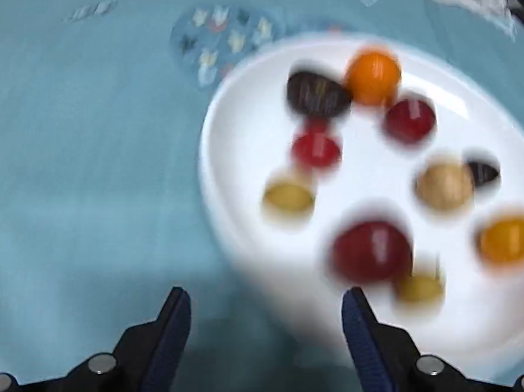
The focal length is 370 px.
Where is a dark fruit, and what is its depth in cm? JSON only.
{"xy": [317, 95], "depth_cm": 23.6}
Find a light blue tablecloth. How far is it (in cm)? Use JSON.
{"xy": [27, 181], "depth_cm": 19.4}
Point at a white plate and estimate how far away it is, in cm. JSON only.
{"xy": [217, 157], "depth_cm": 19.3}
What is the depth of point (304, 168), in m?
0.215
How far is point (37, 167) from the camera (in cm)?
20.0
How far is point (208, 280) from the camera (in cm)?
18.2
